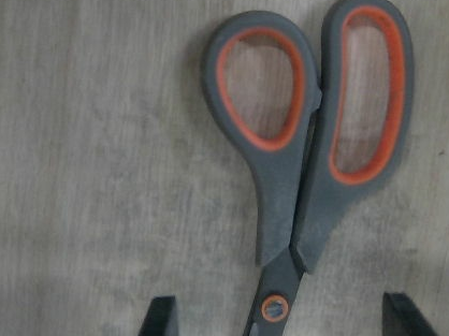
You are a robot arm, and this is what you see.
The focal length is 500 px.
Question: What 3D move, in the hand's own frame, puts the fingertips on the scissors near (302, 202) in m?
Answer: right 0.010 m, up 0.032 m, forward 0.027 m

